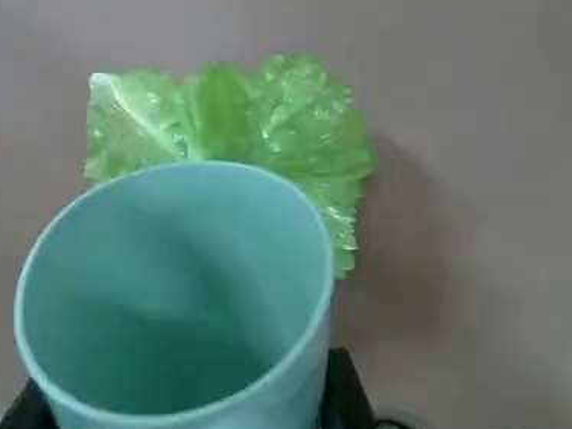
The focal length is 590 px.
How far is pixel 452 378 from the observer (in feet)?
0.909

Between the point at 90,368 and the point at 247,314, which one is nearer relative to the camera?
the point at 90,368

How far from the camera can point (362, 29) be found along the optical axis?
1.056ft

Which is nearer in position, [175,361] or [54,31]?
[175,361]

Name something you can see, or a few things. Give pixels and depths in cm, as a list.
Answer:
- cup (175, 326): 17.2 cm
- lettuce (233, 130): 27.4 cm

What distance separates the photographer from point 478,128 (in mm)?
291

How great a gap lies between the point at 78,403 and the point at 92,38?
34.3 cm

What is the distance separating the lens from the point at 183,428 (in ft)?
0.334

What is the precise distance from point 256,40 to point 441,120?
0.120 m

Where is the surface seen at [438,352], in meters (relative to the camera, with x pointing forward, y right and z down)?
(0.281, 0.069, 0.062)

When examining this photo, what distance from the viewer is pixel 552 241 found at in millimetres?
271

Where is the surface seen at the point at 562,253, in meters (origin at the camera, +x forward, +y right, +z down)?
(0.270, 0.120, 0.016)

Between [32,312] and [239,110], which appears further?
[239,110]

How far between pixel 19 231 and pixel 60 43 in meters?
0.138

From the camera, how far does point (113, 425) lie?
10.2 centimetres

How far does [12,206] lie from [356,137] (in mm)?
262

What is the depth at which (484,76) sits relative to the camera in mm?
294

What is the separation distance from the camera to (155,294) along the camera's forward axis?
163 mm
